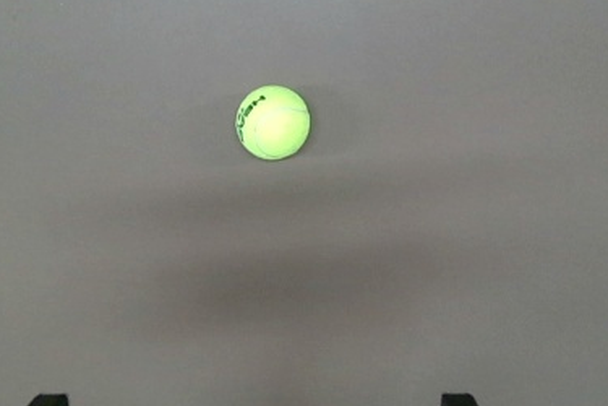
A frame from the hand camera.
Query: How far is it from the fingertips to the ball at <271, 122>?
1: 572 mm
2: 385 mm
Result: 2: 385 mm
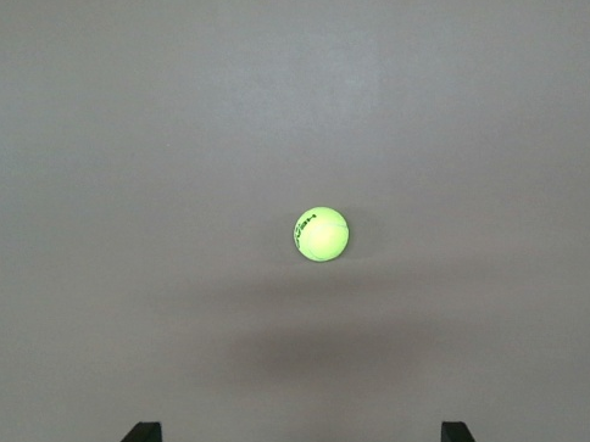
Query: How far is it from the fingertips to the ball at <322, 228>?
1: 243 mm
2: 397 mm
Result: 2: 397 mm
